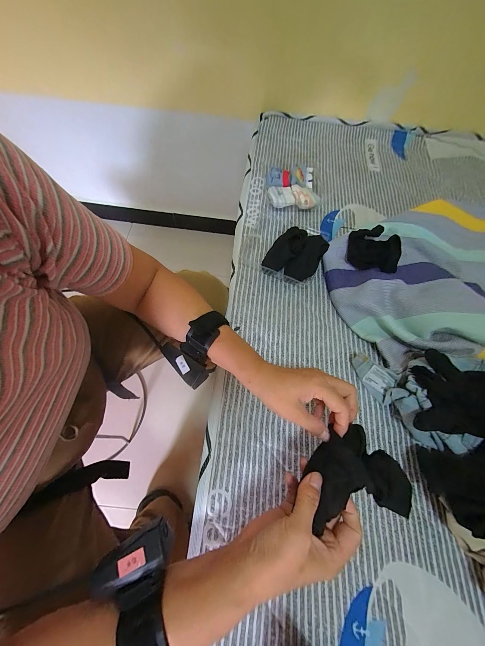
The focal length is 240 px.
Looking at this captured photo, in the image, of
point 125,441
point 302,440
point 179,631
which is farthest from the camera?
point 125,441

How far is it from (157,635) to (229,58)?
3.295 ft

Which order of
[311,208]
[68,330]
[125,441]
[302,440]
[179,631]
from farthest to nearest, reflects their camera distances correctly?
1. [125,441]
2. [311,208]
3. [302,440]
4. [68,330]
5. [179,631]

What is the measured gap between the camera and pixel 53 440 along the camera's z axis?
0.255m

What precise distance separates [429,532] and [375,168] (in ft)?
2.396

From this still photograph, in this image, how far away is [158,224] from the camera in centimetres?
104.2

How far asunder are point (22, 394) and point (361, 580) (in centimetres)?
41.7

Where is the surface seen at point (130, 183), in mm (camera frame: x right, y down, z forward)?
(-410, -513, 863)

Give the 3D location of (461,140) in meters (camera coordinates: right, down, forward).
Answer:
(0.588, -0.491, 0.634)

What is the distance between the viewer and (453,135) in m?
0.636

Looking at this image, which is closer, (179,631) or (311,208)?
(179,631)

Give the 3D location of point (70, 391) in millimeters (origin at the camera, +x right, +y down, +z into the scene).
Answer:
(-193, 77, 265)

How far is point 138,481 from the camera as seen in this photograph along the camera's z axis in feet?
2.111

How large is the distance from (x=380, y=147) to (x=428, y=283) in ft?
1.491

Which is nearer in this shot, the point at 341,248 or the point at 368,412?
the point at 368,412

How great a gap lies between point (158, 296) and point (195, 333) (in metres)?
0.075

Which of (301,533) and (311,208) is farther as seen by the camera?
(311,208)

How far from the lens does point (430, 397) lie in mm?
322

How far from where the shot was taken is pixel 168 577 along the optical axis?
21.5 cm

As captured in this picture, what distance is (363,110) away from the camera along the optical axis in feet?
2.212

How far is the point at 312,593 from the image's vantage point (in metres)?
0.273

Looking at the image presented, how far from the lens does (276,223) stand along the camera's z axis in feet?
1.649

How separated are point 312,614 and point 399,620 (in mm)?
100
